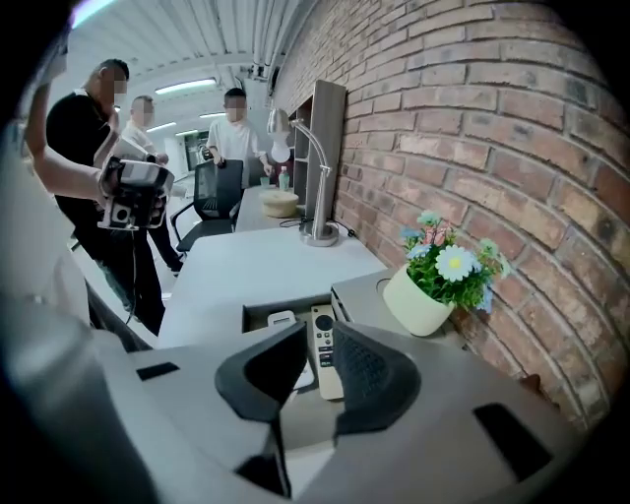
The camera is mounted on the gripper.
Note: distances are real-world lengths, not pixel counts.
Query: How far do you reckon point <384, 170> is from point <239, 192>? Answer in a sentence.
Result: That's roughly 119.2 cm.
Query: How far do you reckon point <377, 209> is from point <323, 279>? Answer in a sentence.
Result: That's roughly 27.8 cm.
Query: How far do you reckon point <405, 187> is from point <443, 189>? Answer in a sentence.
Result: That's roughly 10.5 cm.
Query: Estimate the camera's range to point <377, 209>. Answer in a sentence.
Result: It's about 45.0 cm away.
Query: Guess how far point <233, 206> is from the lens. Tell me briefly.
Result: Roughly 120.5 cm.
